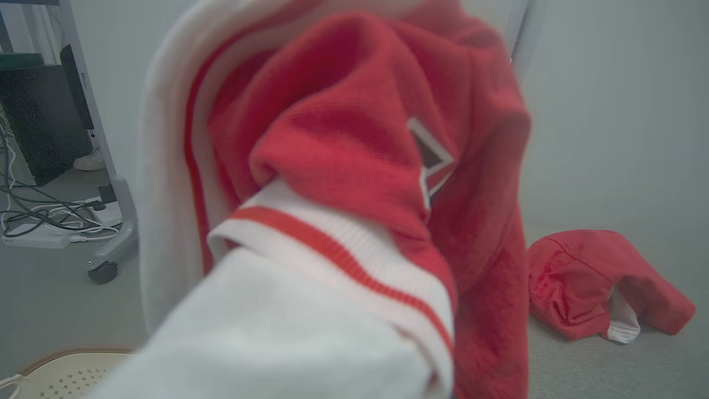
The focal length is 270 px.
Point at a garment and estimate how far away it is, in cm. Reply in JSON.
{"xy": [599, 290], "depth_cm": 23.1}
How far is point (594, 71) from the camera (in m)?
0.60
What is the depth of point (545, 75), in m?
0.61
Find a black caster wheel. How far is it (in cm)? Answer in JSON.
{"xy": [102, 275], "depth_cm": 68.3}
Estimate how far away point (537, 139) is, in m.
0.68
